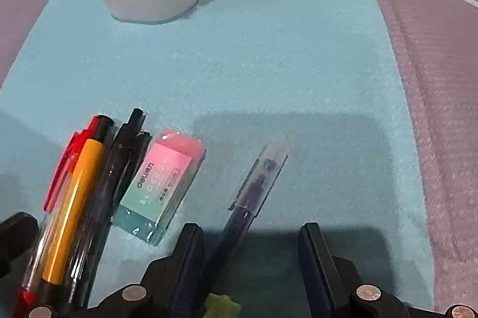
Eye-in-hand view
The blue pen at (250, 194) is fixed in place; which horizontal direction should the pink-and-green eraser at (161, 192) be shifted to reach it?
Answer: right
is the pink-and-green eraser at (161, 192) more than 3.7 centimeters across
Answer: no
